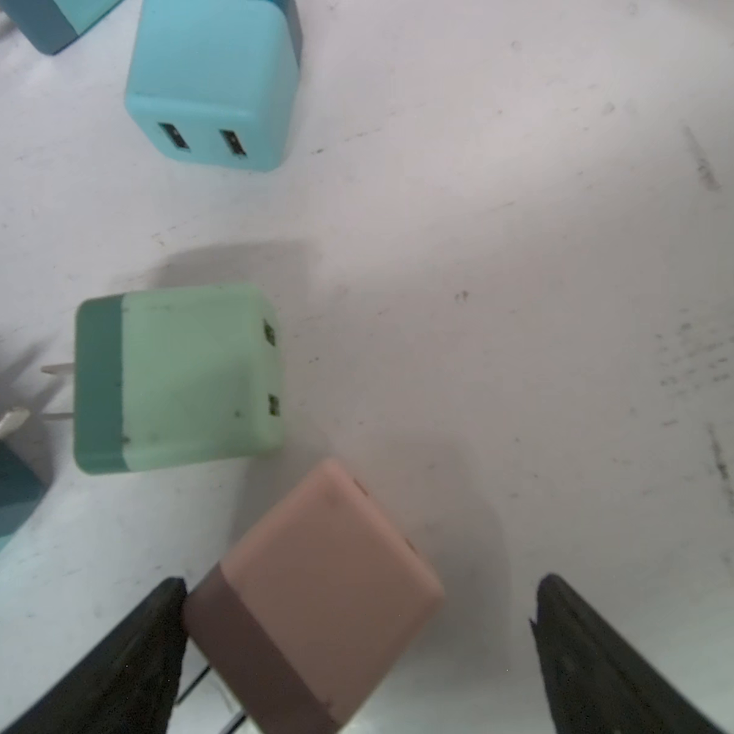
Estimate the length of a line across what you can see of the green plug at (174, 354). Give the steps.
Real span ≈ 4.0 cm
Edge pixels: (169, 288), (183, 465)
Span in the image = √((183 - 169)² + (465 - 288)²) = 178 px
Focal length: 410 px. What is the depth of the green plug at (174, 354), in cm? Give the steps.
Depth = focal length × real span / span in the image = 410 × 4.0 / 178 = 9.2 cm
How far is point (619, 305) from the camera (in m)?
0.120
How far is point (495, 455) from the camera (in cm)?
11.5
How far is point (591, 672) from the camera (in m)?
0.073
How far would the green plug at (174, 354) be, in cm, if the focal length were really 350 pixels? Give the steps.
Depth = focal length × real span / span in the image = 350 × 4.0 / 178 = 7.9 cm
